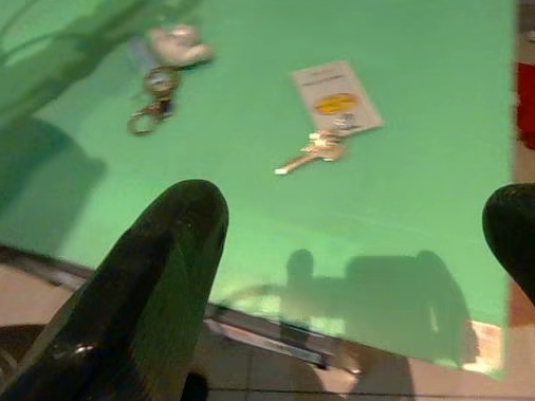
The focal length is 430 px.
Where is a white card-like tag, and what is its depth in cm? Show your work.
Pixel: (337, 103)
Opposite edges: (309, 112), (362, 86)
Size in pixels = √((362 − 309)² + (112 − 86)²) = 59 px
Physical size ≈ 4.8 cm
Distance = focal length × physical size ÷ size in pixels = 430 × 4.8 ÷ 59 = 35.0 cm
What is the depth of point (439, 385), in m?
0.712
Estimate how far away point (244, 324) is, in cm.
25.0
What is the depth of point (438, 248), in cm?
26.9
